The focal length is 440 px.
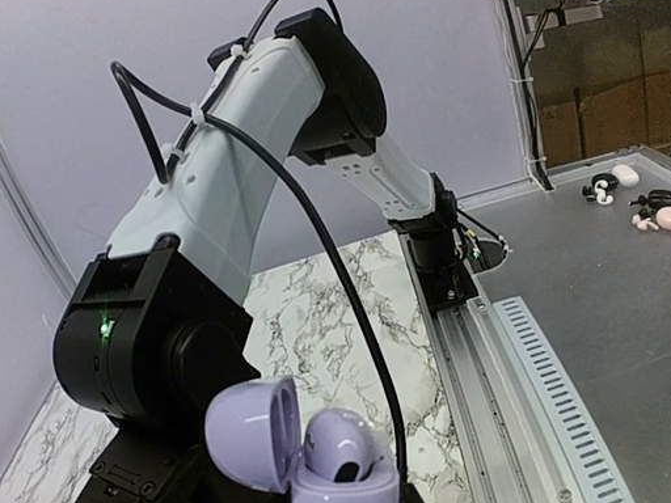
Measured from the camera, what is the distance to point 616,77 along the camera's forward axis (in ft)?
7.14

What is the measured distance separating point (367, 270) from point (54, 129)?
673mm

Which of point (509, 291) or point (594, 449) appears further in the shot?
point (509, 291)

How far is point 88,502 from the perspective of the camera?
14.8cm

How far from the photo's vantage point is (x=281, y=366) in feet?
1.85

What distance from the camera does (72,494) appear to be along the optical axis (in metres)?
0.46

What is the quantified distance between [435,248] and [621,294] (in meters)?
0.26

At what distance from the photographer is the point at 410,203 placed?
0.49 meters

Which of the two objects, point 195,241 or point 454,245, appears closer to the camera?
point 195,241

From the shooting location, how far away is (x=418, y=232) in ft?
1.91

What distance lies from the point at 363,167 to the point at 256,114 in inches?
6.96

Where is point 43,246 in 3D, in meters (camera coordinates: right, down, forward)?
(-0.644, -0.017, 0.835)

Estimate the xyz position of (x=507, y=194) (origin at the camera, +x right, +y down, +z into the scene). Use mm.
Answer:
(314, -106, 764)

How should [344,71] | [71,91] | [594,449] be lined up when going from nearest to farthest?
[344,71] < [594,449] < [71,91]

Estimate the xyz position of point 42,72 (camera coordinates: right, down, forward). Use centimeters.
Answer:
(-56.8, -35.4, 68.6)

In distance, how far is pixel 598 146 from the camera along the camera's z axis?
2384 millimetres

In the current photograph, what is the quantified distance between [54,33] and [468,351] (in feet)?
2.89

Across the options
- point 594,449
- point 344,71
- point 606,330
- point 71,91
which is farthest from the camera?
point 71,91

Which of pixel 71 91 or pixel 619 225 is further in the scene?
pixel 71 91

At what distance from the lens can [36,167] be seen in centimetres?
77.4

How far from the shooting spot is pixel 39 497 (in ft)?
1.52

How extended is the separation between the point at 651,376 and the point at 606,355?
0.06 metres

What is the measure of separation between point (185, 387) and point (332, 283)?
0.56 meters
